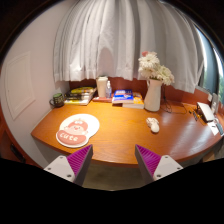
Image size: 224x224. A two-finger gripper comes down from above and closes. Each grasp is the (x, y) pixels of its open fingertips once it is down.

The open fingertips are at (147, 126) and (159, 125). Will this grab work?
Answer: Yes

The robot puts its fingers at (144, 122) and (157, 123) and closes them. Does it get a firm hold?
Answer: Yes

